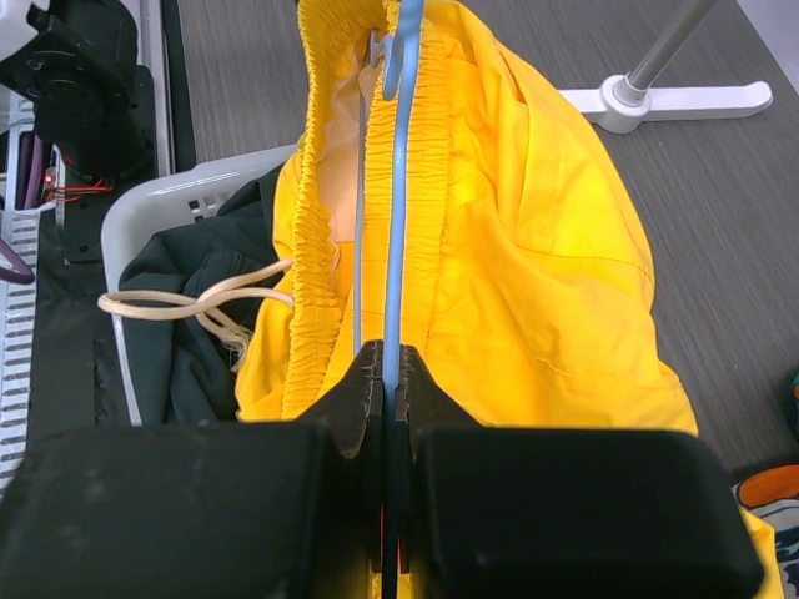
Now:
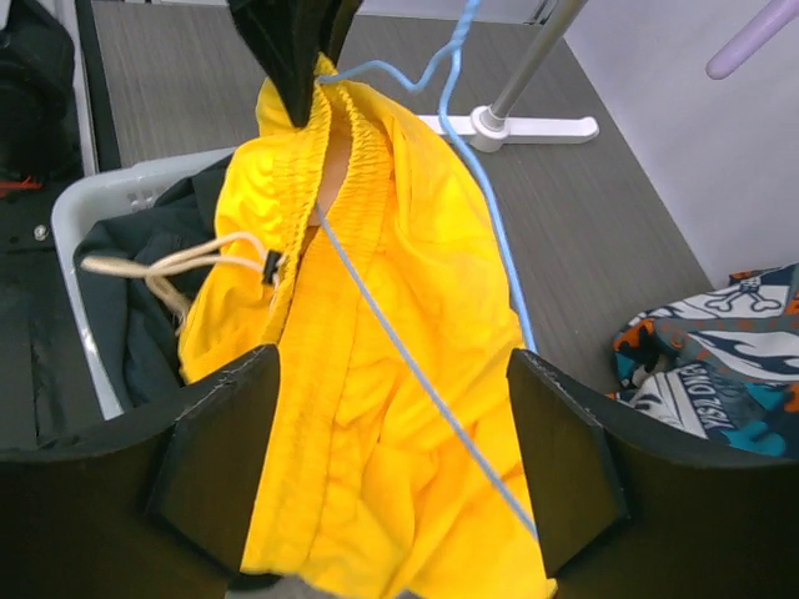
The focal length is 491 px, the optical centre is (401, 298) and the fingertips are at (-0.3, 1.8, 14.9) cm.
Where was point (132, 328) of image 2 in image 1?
[177, 374]
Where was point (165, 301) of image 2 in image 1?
[219, 334]
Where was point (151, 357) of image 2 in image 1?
[197, 409]
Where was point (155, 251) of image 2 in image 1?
[211, 273]
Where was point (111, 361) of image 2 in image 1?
[150, 417]
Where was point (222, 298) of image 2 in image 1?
[282, 330]
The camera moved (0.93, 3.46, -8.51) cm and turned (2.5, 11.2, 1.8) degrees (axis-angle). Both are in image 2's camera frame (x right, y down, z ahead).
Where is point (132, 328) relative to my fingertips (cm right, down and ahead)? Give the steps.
Match in image 1: (177, 374)
Lens distortion: small
Corrected for the turn = (177, 374) rotated by (-2.5, -11.2, -1.8) degrees = (49, 416)
Shift in y = 416 - 328 = 88 px
Pixels from centre = 416 - 298 = 118 px
Depth = (focal length * move down - pixels from centre * move ahead) / shift = (491 * 3.46 - 118 * (-8.51)) / 88 = (1698.86 - (-1004.18)) / 88 = 2703.04 / 88 = 30.7 cm
Right of the camera: about -17.0 cm
Down from the camera: about 1.9 cm
From the fingertips = (right, down, depth) - fingertips = (-17.0, 1.9, 30.7) - (-0.3, 1.8, 14.9) = (-16.7, 0.1, 15.8) cm
Is that point where the fingertips would close? no
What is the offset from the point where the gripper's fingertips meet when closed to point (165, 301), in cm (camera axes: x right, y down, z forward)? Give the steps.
Match in image 1: (219, 334)
Lens distortion: small
Corrected for the turn = (219, 334) rotated by (-2.5, -11.2, -1.8) degrees = (100, 368)
Shift in y = 368 - 301 = 67 px
Pixels from centre = 368 - 298 = 70 px
Depth = (focal length * move down - pixels from centre * move ahead) / shift = (491 * 3.46 - 70 * (-8.51)) / 67 = (1698.86 - (-595.7)) / 67 = 2294.56 / 67 = 34.2 cm
Right of the camera = (x - centre x) * depth / focal length = (165 - 401) * 34.2 / 491 = -16.4 cm
Down from the camera = (y - centre y) * depth / focal length = (301 - 298) * 34.2 / 491 = 0.2 cm
From the fingertips = (right, down, depth) - fingertips = (-16.4, 0.2, 34.2) - (-0.3, 1.8, 14.9) = (-16.1, -1.6, 19.3) cm
Is that point where the fingertips would close? no
